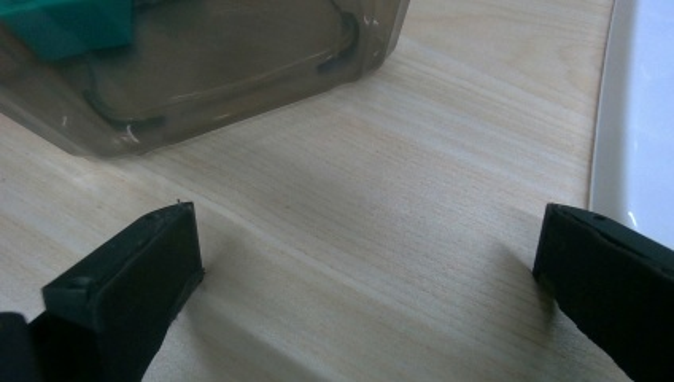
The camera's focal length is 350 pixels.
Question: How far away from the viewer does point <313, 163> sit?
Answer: 11.5 cm

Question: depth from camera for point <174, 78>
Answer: 13.1 cm

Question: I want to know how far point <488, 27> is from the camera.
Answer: 14.4 cm

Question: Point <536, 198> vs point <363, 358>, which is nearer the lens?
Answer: point <363, 358>

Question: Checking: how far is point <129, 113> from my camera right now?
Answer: 12.1 cm

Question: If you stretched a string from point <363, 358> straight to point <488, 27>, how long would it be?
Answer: 13.7 cm

